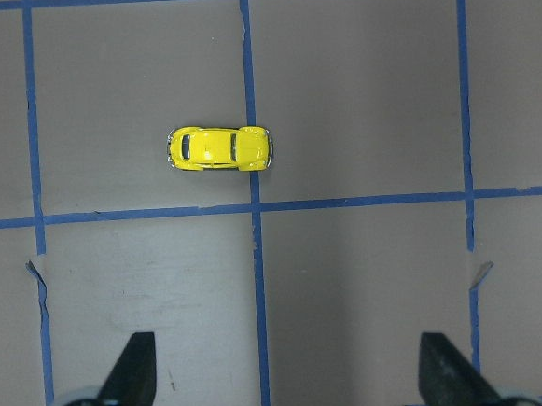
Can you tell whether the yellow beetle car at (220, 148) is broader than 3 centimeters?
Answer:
yep
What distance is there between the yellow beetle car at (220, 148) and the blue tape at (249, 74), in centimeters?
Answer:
10 centimeters
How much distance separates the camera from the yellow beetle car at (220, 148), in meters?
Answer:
0.45 meters
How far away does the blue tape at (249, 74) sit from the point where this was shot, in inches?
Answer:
19 inches
